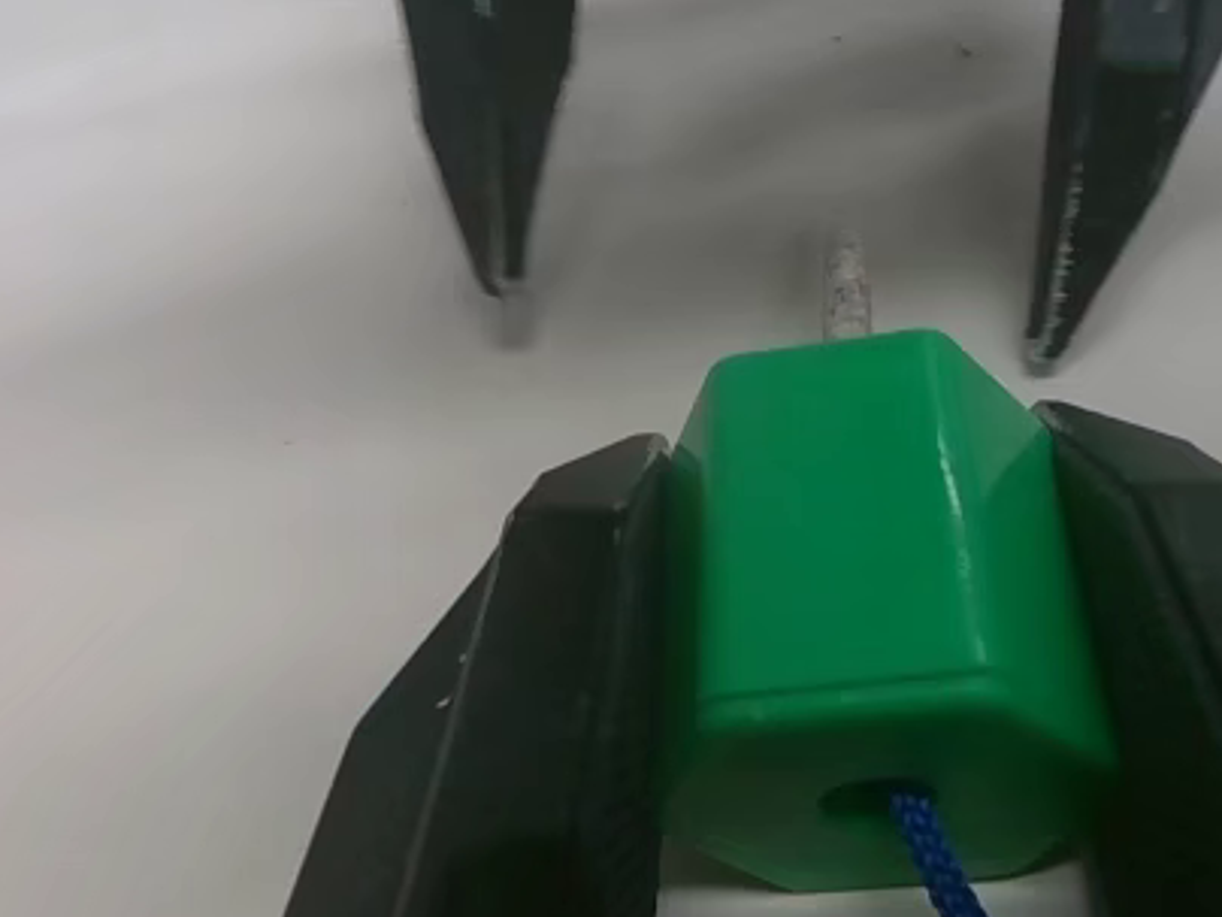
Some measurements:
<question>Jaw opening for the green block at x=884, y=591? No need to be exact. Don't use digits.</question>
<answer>three centimetres</answer>
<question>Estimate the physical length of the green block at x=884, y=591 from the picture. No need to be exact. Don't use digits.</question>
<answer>four centimetres</answer>
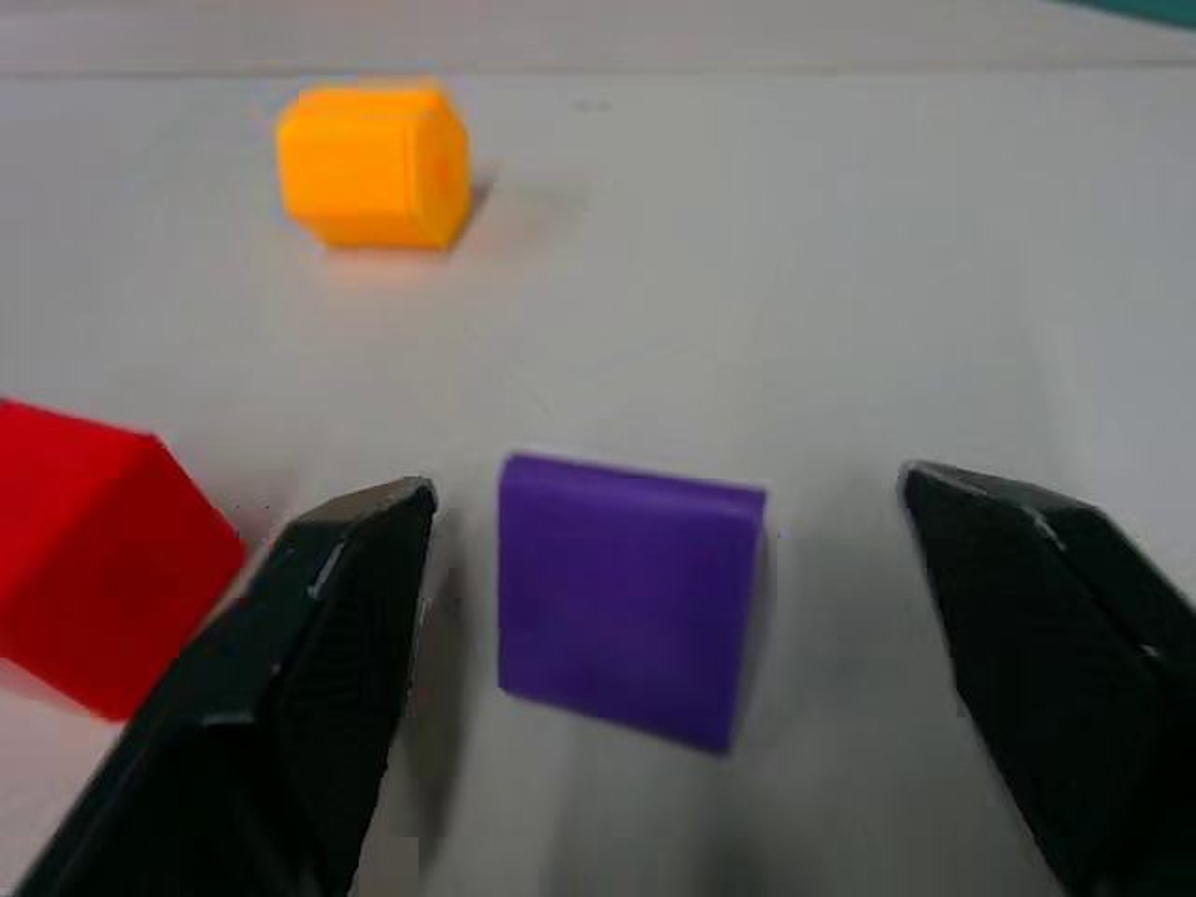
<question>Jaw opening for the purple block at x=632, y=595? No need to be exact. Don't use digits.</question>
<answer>three centimetres</answer>
